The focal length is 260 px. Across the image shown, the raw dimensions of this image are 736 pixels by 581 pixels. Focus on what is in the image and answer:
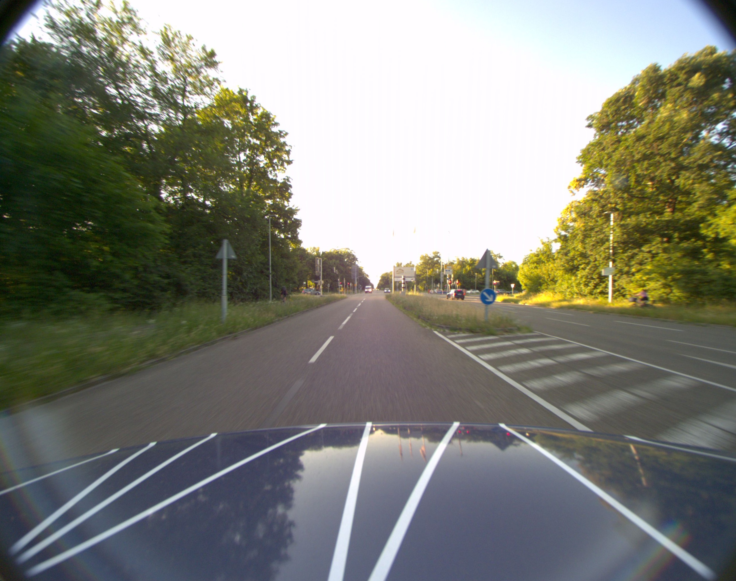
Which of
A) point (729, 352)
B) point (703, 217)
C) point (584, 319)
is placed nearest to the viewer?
point (729, 352)

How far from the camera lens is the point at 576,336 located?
8.92 meters

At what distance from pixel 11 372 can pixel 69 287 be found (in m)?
6.75

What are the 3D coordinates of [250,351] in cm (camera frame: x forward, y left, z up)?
(732, 338, -163)

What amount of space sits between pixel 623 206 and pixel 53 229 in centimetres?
4004

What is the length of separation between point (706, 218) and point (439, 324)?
25531 mm

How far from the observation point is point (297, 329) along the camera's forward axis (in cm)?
1097

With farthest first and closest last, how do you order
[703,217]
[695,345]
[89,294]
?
[703,217] > [89,294] > [695,345]

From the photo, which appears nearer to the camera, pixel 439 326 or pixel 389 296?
pixel 439 326

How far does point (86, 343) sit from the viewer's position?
4968mm

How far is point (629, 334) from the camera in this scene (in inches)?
389

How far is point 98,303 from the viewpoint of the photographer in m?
10.1

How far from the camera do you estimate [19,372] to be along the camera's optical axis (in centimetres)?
413

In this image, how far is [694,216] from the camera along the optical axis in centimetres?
2032

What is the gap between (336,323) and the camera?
41.1 feet

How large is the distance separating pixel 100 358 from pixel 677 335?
1800 cm

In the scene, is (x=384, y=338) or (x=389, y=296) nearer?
(x=384, y=338)

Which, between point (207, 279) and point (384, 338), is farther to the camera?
point (207, 279)

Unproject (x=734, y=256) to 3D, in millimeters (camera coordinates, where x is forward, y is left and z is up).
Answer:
(19051, -26924, 2716)

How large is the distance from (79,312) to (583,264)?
1476 inches

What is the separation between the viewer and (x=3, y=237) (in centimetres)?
686

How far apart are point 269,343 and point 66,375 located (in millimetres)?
4365

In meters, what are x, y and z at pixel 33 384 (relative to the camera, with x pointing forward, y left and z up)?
(3.69, 4.78, -1.30)
